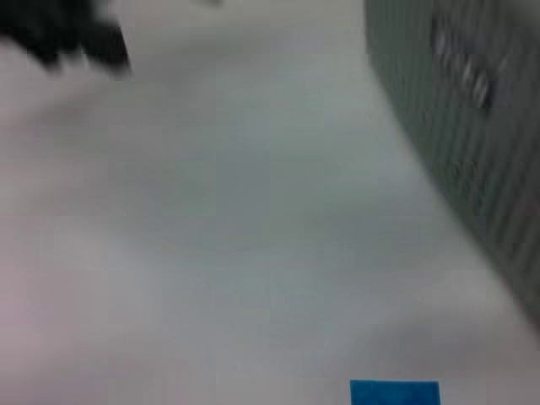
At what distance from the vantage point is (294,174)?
13.33 inches

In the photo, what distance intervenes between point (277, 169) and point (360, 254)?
0.275 ft

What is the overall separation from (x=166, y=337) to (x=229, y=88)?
0.633 ft

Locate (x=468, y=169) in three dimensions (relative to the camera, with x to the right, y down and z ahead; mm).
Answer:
(97, -18, 258)

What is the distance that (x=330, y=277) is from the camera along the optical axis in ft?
0.97

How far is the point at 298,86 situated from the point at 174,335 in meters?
0.20

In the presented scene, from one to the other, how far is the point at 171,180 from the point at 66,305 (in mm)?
104

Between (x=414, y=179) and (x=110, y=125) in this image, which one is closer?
(x=414, y=179)

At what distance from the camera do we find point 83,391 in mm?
287

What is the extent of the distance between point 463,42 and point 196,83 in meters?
0.23

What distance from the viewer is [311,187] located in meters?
0.33

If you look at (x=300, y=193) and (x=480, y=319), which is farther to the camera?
(x=300, y=193)

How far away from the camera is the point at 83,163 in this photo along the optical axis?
376mm

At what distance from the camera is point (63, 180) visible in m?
0.37

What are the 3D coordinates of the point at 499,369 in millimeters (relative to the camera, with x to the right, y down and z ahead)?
(111, 82, 255)

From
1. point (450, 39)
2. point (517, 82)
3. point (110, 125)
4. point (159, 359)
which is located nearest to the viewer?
point (517, 82)

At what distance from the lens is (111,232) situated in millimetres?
340

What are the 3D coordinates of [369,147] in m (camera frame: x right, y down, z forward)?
(0.062, -0.038, 0.339)

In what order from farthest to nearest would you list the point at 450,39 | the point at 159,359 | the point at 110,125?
the point at 110,125, the point at 159,359, the point at 450,39

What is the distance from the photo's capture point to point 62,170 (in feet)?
1.23

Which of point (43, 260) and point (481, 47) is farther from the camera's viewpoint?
point (43, 260)

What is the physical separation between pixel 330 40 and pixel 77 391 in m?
0.30

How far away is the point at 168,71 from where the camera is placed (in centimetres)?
41.1
